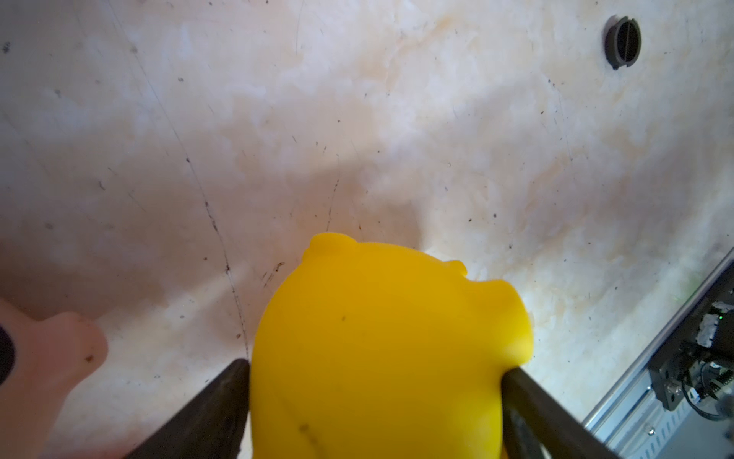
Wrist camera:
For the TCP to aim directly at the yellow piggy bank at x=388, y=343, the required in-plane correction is 5 mm right and 24 mm up.
